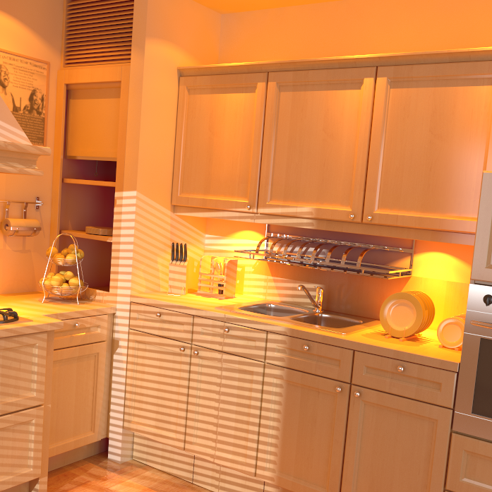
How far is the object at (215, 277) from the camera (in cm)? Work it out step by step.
Edge pixels: (219, 256), (219, 298)
Physical size ≈ 24.0 cm
Size in the image = 298 - 256 = 42 px
Focal length ≈ 630 px
Distance = focal length · physical size / size in the image = 630 · 24.0 / 42 = 360.0 cm
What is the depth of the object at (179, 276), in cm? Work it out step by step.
Edge pixels: (178, 261), (177, 294)
Physical size ≈ 18.8 cm
Size in the image = √((178 - 177)² + (294 - 261)²) = 33 px
Distance = focal length · physical size / size in the image = 630 · 18.8 / 33 = 358.9 cm
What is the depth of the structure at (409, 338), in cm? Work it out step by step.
Edge pixels: (384, 337), (423, 338)
Physical size ≈ 17.9 cm
Size in the image = √((423 - 384)² + (338 - 337)²) = 39 px
Distance = focal length · physical size / size in the image = 630 · 17.9 / 39 = 289.2 cm
